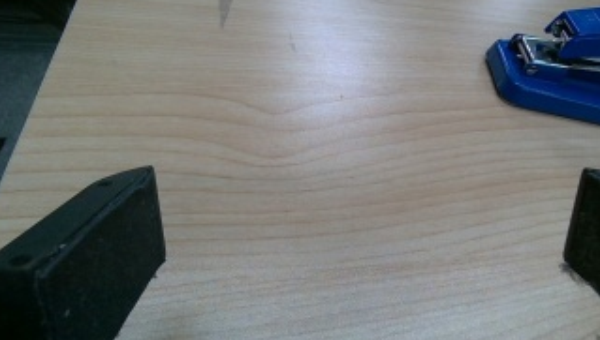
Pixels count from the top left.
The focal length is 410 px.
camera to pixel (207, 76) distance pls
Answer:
184 mm.
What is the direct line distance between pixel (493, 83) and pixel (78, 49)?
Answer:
202 mm.
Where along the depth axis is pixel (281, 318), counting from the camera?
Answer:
118 mm.
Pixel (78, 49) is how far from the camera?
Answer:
186 mm.
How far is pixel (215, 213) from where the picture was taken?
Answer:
139 mm.
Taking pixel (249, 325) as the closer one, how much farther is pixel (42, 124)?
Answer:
40 mm.
